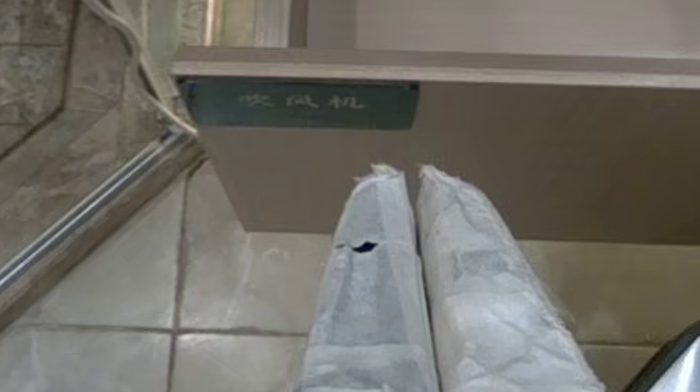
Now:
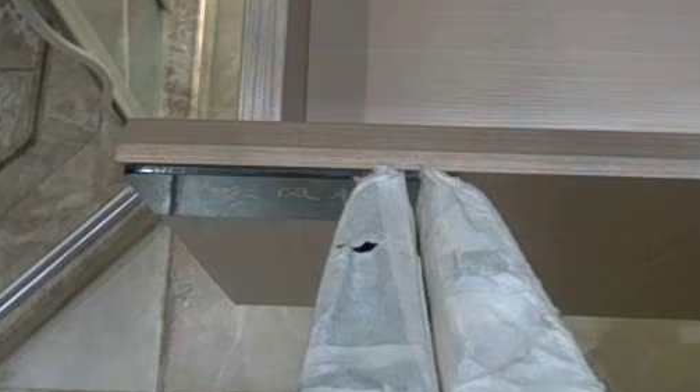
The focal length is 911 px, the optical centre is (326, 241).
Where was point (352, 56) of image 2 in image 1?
[343, 22]
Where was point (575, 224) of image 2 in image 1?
[511, 134]
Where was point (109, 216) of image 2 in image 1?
[132, 170]
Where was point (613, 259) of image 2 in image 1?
[546, 169]
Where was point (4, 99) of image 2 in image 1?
[36, 71]
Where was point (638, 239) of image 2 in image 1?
[561, 149]
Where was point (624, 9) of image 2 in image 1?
out of view
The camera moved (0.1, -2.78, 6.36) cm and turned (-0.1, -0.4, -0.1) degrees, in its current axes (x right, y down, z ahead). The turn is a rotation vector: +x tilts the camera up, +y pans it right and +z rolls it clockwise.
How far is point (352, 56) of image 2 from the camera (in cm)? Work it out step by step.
In image 1: (343, 22)
Lens distortion: small
Corrected for the turn = (343, 22) rotated by (0.1, 0.4, 0.1) degrees = (350, 20)
Disparity in y = 20 - 56 = -36 px
Pixels from centre = 20 - 241 = -221 px
Depth = (focal length * move down - pixels from centre * move ahead) / disparity = (911 * (-2.78) - (-221) * 6.36) / (-36) = (-2532.58 - (-1405.56)) / (-36) = -1127.02 / (-36) = 31.3 cm
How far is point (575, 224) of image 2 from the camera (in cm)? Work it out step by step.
In image 1: (511, 134)
Lens distortion: small
Corrected for the turn = (511, 134) rotated by (0.1, 0.4, 0.1) degrees = (518, 133)
Disparity in y = 133 - 224 = -91 px
Pixels from centre = 133 - 241 = -108 px
Depth = (focal length * move down - pixels from centre * move ahead) / disparity = (911 * (-2.78) - (-108) * 6.36) / (-91) = (-2532.58 - (-686.88)) / (-91) = -1845.7 / (-91) = 20.3 cm
